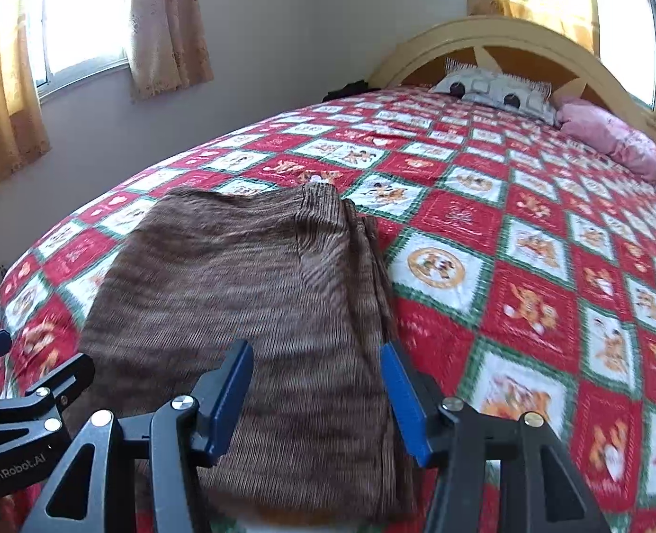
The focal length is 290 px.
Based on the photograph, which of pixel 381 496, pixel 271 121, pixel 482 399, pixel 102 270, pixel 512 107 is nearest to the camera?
pixel 381 496

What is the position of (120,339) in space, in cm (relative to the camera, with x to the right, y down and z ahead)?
(-12.3, 4.4, 13.6)

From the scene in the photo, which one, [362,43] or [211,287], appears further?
[362,43]

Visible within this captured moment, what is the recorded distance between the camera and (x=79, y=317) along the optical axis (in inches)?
7.01

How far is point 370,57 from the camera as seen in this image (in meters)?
1.459

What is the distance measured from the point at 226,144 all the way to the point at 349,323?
0.493 m

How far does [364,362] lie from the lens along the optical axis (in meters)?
0.132

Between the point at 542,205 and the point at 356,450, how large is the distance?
14.75 inches

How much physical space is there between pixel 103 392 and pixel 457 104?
4.199 feet

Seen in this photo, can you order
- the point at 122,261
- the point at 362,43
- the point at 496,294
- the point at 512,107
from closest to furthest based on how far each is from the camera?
1. the point at 122,261
2. the point at 496,294
3. the point at 512,107
4. the point at 362,43

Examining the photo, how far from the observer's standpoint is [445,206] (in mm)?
299

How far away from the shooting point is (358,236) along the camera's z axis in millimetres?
218

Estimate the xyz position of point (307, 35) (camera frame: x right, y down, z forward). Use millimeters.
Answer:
(-122, -1589, 1521)

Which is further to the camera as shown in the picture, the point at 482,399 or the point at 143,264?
the point at 143,264

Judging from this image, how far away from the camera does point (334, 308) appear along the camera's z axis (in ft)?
0.502

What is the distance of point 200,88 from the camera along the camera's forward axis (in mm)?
1129

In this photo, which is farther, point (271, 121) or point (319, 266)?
point (271, 121)

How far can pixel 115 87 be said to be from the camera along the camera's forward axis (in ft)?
2.577

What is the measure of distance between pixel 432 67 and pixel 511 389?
68.30 inches

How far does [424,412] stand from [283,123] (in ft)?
2.111

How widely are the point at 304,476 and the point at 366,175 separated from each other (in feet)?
1.111

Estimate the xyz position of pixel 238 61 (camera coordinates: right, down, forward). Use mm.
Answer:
(-468, -1108, 1224)

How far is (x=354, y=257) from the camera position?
0.196m
